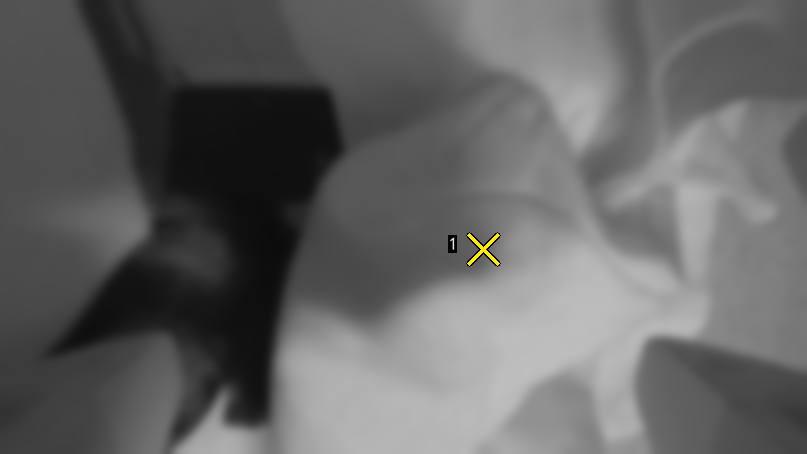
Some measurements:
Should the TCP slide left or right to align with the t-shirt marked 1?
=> right
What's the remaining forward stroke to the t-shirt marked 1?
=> about 0.9 inches
